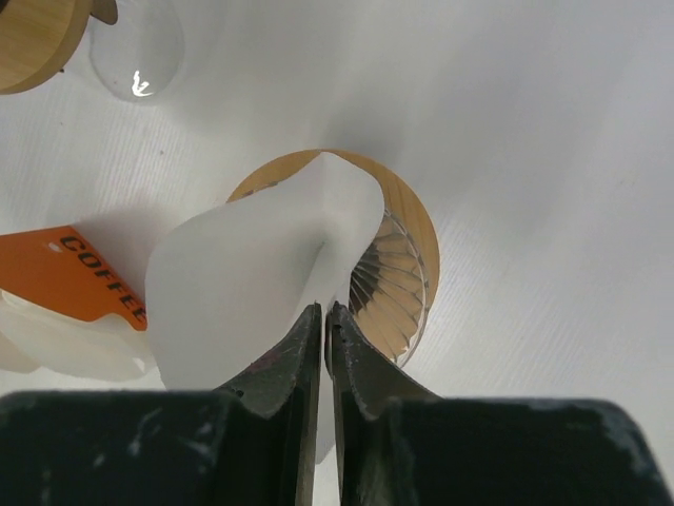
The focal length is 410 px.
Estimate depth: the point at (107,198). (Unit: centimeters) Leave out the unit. 36.4
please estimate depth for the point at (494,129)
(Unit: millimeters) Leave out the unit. 324
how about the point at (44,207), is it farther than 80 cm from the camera no
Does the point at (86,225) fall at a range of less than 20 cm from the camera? no
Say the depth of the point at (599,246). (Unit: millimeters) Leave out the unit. 337
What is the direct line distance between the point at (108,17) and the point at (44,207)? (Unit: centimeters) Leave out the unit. 20.2
